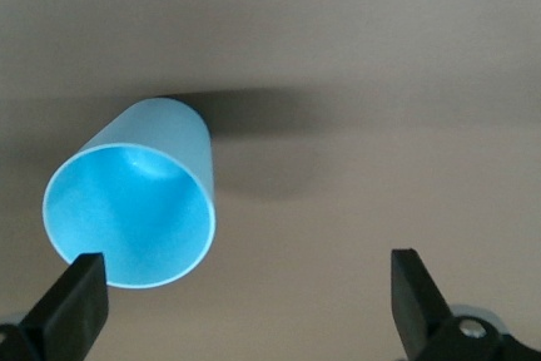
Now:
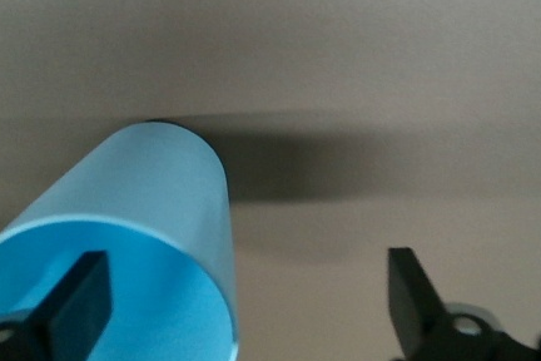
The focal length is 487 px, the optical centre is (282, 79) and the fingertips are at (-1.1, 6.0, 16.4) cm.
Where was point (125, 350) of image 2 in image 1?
[145, 245]
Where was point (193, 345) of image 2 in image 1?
[187, 236]
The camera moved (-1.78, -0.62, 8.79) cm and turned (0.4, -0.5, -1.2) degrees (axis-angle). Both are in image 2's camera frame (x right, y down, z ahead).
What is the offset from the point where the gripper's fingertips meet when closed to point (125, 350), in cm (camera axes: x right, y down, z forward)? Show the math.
Match in image 1: (145, 245)
Lens distortion: small
Corrected for the turn = (145, 245) rotated by (-0.4, 0.5, 1.2) degrees = (146, 246)
Shift in y = 246 - 350 = -104 px
Pixels from centre = 246 - 79 = 167 px
Depth = (focal length * move down - pixels from centre * move ahead) / shift = (487 * (-0.62) - 167 * 8.79) / (-104) = (-301.94 - 1467.93) / (-104) = -1769.87 / (-104) = 17.0 cm
Right of the camera = (x - centre x) * depth / focal length = (125 - 282) * 17.0 / 487 = -5.5 cm
Down from the camera = (y - centre y) * depth / focal length = (350 - 79) * 17.0 / 487 = 9.5 cm
Offset = (right, down, depth) - fingertips = (-5.5, 9.5, 17.0) - (-1.1, 6.0, 16.4) = (-4.4, 3.5, 0.6) cm
Is that point where the fingertips would close? no
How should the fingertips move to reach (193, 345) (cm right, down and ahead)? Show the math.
Match in image 1: (187, 236)
Lens distortion: small
Corrected for the turn = (187, 236) rotated by (-0.4, 0.5, 1.2) degrees = (188, 238)
Shift in y = 238 - 345 = -107 px
Pixels from centre = 238 - 79 = 159 px
Depth = (focal length * move down - pixels from centre * move ahead) / shift = (487 * (-0.62) - 159 * 8.79) / (-107) = (-301.94 - 1397.61) / (-107) = -1699.55 / (-107) = 15.9 cm
Right of the camera = (x - centre x) * depth / focal length = (193 - 282) * 15.9 / 487 = -2.9 cm
Down from the camera = (y - centre y) * depth / focal length = (345 - 79) * 15.9 / 487 = 8.7 cm
Offset = (right, down, depth) - fingertips = (-2.9, 8.7, 15.9) - (-1.1, 6.0, 16.4) = (-1.8, 2.7, -0.5) cm
Is that point where the fingertips would close? no
